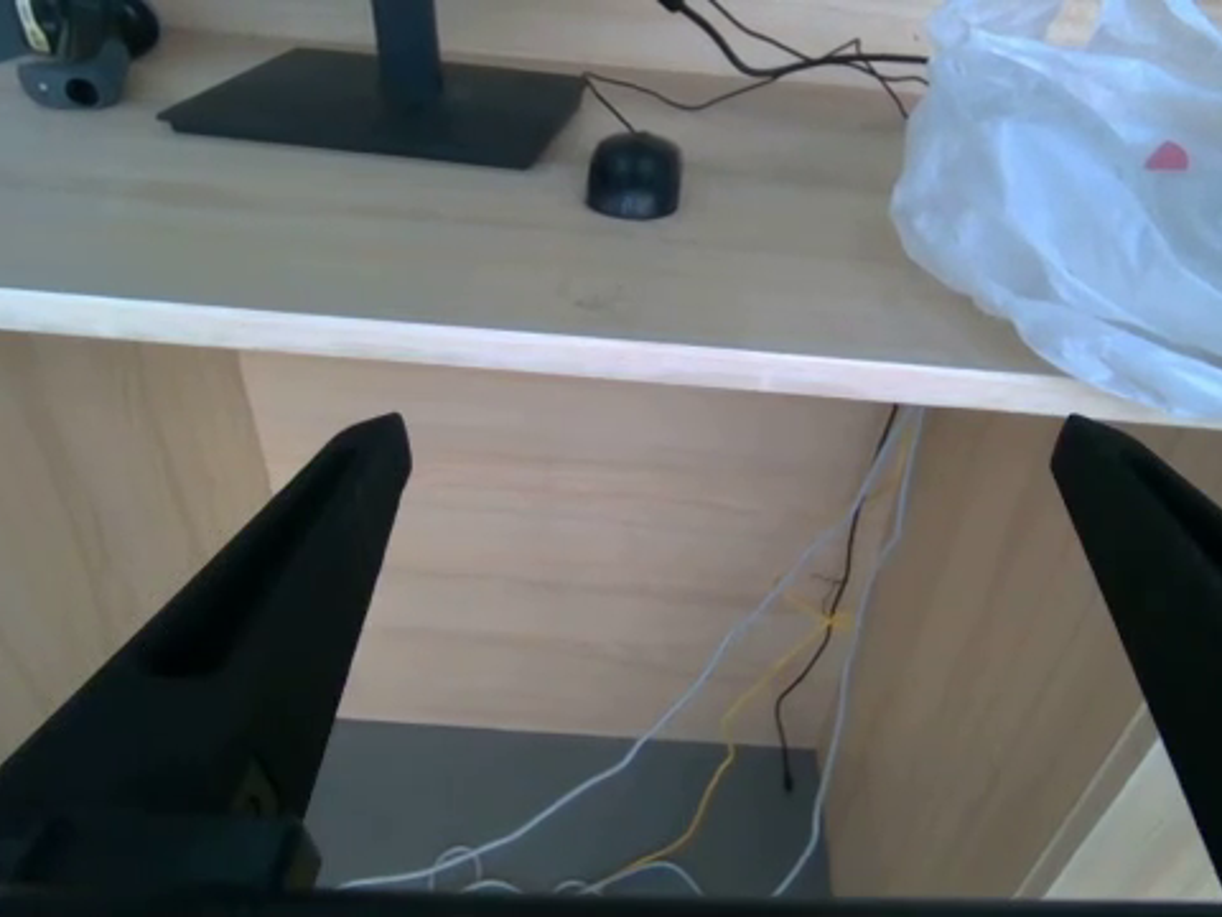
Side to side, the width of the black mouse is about 0.047 meters.
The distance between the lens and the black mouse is 0.441 meters.
